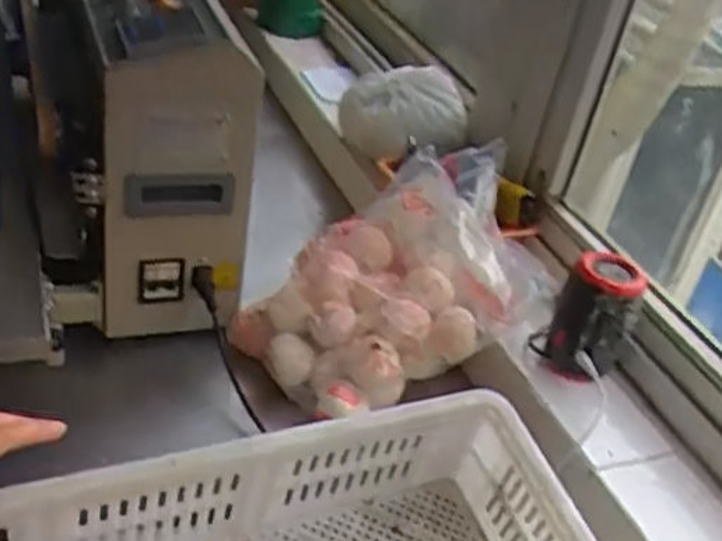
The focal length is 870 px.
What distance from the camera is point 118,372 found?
80.8 cm

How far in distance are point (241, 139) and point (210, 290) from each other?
0.601ft

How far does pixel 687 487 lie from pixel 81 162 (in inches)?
23.22

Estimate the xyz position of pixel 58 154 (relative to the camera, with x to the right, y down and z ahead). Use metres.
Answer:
(-0.234, -0.090, 0.684)

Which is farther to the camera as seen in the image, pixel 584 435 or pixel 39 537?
pixel 584 435

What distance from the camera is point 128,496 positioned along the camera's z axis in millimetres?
593

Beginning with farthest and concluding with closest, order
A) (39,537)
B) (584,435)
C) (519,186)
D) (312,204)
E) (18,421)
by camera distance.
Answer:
(312,204), (584,435), (519,186), (39,537), (18,421)

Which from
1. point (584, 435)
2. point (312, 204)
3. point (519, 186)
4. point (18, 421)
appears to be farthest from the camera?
point (312, 204)

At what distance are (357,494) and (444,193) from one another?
0.871ft

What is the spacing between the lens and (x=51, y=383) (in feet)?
2.31

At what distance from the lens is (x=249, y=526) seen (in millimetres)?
705

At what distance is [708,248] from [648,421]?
175 millimetres

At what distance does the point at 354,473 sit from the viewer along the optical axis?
0.71 metres

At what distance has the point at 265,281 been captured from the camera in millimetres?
1008

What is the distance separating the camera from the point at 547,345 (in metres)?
0.84

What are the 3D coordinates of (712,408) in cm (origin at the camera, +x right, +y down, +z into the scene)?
(32.1, 12.6, 77.3)

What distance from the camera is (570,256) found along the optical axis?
780mm

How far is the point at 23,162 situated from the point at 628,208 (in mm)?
511

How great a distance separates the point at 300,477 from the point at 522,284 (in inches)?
10.93

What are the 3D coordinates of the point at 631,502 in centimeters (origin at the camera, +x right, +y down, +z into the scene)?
(23.5, 20.1, 73.8)

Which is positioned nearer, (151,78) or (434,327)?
(151,78)

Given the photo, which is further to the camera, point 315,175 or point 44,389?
point 315,175

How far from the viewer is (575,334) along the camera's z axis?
822 mm
